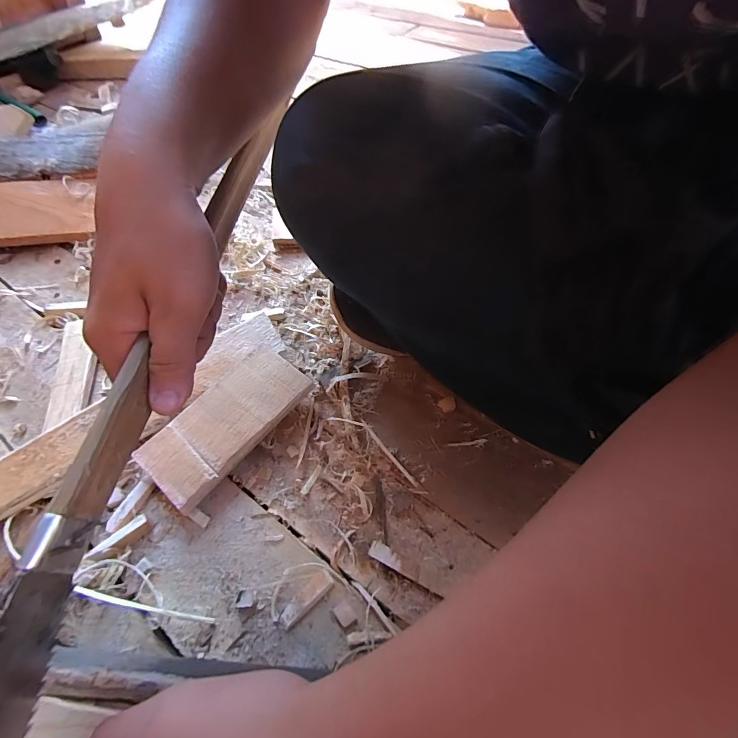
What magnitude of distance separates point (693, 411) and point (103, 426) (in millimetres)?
216

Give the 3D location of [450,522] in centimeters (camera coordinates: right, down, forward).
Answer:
(5.7, 10.8, 26.2)

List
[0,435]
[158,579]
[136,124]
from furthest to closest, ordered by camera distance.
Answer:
[0,435], [158,579], [136,124]

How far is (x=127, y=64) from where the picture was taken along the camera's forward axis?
2.565 feet

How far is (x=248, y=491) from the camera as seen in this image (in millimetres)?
280

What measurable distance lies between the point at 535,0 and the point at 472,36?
88.6 centimetres

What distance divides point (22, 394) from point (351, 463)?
0.308 metres

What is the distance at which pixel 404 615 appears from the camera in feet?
0.758

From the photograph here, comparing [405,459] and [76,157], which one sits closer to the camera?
[405,459]

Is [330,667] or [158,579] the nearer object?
[330,667]

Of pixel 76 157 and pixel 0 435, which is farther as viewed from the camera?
pixel 76 157

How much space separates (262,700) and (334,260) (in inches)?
9.26

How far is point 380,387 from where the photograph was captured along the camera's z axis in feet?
1.085

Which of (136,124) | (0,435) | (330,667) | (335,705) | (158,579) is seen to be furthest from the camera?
(0,435)

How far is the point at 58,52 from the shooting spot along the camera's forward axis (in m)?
0.722

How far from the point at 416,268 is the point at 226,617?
0.252 metres

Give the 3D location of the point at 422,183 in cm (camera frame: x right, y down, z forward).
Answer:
(3.3, -11.4, 23.1)

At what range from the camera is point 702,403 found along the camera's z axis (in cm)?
11.3

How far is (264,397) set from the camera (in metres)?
0.296

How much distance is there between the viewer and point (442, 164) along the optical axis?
222mm

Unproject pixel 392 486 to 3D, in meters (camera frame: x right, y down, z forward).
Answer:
(0.018, 0.087, 0.276)

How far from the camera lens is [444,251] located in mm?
232
